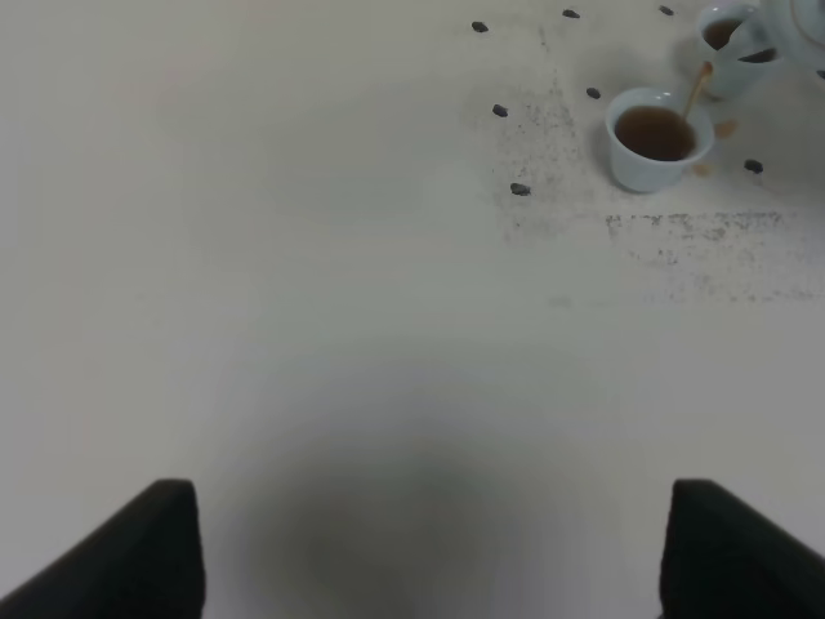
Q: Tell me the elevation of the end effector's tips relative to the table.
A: 19 cm
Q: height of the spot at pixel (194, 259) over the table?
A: 0 cm
